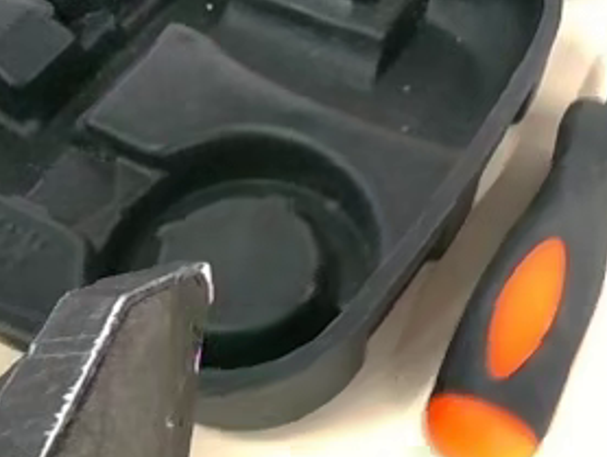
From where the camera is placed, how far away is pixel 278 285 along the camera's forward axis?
0.172 metres

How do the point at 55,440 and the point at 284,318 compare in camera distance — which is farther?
the point at 284,318

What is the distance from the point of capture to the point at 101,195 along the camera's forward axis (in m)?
0.192

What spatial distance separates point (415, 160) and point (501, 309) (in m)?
0.037

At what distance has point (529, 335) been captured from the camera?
161 mm

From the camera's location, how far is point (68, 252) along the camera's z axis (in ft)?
0.579

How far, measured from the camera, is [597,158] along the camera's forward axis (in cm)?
17.9

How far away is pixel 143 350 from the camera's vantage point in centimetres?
8.1

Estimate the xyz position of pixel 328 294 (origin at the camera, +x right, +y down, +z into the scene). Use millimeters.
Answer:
(5, 13, 171)

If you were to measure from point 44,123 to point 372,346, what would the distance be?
10.1 centimetres

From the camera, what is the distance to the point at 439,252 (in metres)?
0.181

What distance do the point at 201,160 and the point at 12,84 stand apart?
0.178 ft

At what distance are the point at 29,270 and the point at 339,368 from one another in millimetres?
63

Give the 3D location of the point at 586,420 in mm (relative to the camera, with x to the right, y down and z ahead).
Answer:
(54, 36, 158)

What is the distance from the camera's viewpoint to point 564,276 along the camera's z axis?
167mm

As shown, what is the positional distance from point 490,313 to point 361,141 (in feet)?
0.156

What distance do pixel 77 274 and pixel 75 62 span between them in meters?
0.070

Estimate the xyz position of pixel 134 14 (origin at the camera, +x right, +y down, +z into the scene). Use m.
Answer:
(-0.043, -0.055, 0.235)

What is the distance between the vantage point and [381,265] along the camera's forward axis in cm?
16.2

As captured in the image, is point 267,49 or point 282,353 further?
point 267,49

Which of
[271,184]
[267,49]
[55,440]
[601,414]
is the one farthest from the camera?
[267,49]

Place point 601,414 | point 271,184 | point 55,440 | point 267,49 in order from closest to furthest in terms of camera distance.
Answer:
point 55,440
point 601,414
point 271,184
point 267,49

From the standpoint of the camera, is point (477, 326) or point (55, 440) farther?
point (477, 326)
